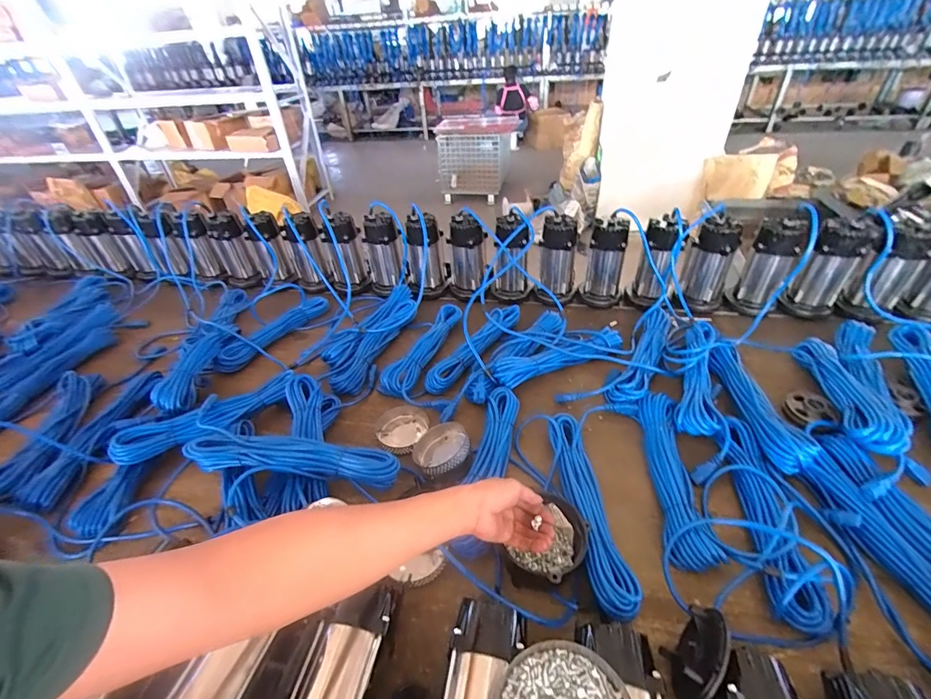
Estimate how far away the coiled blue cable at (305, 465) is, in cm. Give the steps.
Edge pixels: (182, 447), (399, 469)
True size ≈ 37.9 cm
Size in pixels = √((399 - 182)² + (469 - 447)²) = 218 px
Focal length ≈ 410 px
Distance = focal length × true size / size in pixels = 410 × 37.9 / 218 = 71.3 cm
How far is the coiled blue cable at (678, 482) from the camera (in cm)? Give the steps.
Edge pixels: (644, 397), (704, 571)
True size ≈ 32.0 cm
Size in pixels = √((704 - 644)² + (571 - 397)²) = 184 px
Distance = focal length × true size / size in pixels = 410 × 32.0 / 184 = 71.3 cm
